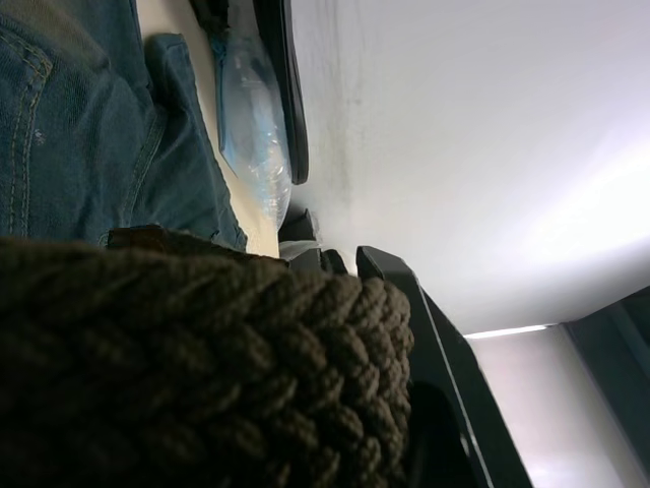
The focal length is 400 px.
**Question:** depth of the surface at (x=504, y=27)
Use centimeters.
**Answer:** 69.5 cm

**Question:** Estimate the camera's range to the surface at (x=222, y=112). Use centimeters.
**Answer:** 57.9 cm

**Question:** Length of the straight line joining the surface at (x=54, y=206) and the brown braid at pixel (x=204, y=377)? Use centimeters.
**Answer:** 21.1 cm

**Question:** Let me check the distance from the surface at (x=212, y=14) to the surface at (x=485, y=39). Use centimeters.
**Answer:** 47.5 cm

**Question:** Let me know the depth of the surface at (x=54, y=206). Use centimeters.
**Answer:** 21.3 cm

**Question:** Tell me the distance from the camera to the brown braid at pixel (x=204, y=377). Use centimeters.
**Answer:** 5.0 cm

